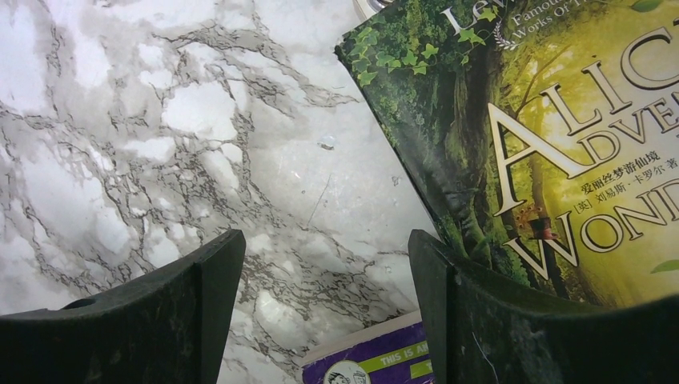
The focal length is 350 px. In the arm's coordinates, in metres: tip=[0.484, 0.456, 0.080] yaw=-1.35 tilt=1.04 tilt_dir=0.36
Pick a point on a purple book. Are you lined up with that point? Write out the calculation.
Purple book: at (380, 355)
Spot straight below the gripper: (350, 239)
Gap right in the picture ≈ 0.019 m
Gap up in the picture ≈ -0.058 m
Picture right, in the arm's axes = (cos(yaw), sin(yaw)) = (cos(-1.35), sin(-1.35)) = (0.219, -0.976)
Picture up, in the arm's axes = (-sin(yaw), cos(yaw)) = (0.976, 0.219)
Move = gap right × picture right + gap up × picture up = 0.019 × (0.219, -0.976) + (-0.058) × (0.976, 0.219) = (-0.052, -0.031) m
New position = tip + move = (0.484, 0.456) + (-0.052, -0.031) = (0.432, 0.425) m
Length of the move = √((-0.052)² + (-0.031)²) = 0.061 m
Lined up (within 0.02 m)? 0.061 ≥ 0.02, so no
